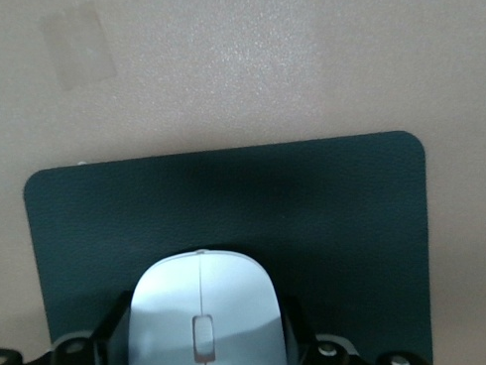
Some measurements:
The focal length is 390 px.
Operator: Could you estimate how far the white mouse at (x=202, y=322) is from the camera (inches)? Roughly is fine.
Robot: 5 inches
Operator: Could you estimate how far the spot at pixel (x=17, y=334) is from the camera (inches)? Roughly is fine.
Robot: 6 inches
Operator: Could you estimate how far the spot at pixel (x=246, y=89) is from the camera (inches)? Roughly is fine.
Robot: 6 inches
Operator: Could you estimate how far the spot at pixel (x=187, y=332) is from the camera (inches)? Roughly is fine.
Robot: 5 inches
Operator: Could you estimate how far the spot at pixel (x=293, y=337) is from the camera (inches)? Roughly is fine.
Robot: 5 inches
